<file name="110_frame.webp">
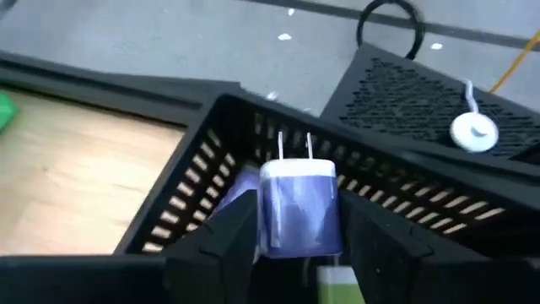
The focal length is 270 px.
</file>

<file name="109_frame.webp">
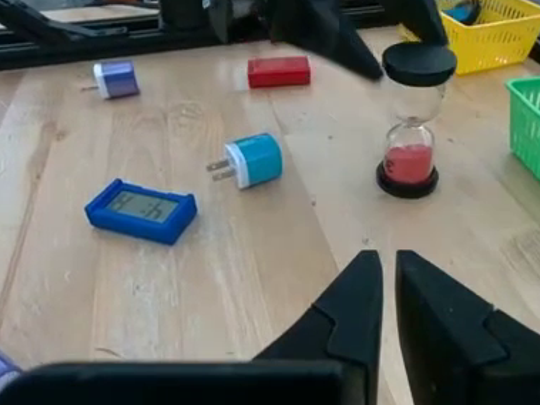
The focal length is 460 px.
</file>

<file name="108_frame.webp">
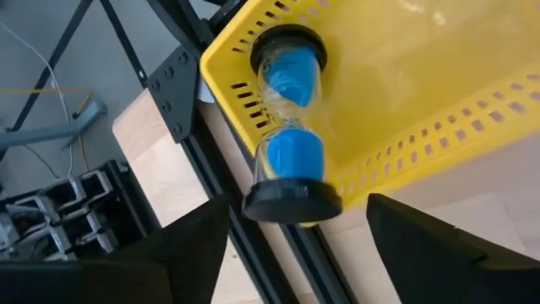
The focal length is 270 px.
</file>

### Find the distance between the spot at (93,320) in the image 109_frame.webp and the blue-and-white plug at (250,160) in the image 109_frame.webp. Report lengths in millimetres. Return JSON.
{"answer_mm": 138}

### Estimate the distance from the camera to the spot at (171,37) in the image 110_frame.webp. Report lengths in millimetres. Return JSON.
{"answer_mm": 883}

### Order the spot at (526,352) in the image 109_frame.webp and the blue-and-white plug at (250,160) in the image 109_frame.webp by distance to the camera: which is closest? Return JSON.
{"answer": "spot at (526,352) in the image 109_frame.webp"}

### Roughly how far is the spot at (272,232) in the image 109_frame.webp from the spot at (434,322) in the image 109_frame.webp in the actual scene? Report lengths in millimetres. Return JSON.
{"answer_mm": 237}

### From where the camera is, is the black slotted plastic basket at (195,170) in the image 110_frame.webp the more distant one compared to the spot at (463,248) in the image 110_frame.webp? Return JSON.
{"answer": true}

